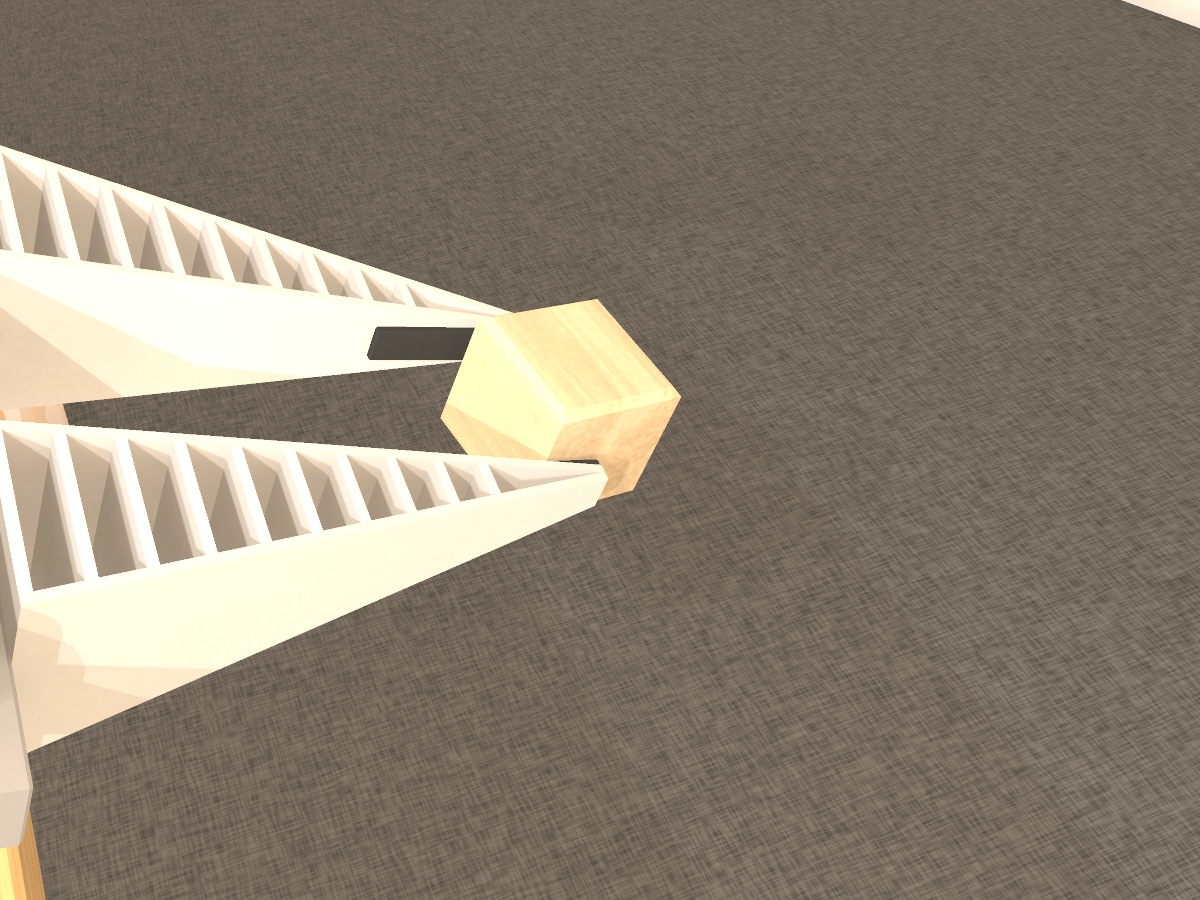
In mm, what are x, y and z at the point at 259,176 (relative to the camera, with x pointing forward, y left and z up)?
(1730, 386, 310)

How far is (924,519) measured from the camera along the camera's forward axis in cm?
128.5

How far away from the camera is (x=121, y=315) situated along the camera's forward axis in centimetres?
21.9

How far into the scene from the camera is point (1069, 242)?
1.602 m

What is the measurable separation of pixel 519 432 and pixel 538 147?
1.576 metres

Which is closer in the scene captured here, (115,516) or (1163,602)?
(115,516)

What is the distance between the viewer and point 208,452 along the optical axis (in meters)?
0.198

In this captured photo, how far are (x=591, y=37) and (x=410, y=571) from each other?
185.6cm

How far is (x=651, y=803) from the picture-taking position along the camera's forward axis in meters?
1.070

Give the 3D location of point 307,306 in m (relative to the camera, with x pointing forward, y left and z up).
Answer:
(0.232, 0.044, 0.022)

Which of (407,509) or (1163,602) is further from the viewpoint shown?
(1163,602)

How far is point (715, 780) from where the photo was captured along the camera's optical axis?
1.084 m

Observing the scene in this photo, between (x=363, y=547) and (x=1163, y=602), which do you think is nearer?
(x=363, y=547)

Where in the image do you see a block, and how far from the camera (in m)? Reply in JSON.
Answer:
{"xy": [560, 392], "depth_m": 0.229}

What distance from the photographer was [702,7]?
204.9cm

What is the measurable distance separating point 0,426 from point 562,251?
1.437 meters

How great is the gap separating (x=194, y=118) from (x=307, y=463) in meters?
1.737

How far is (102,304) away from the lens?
0.217 m
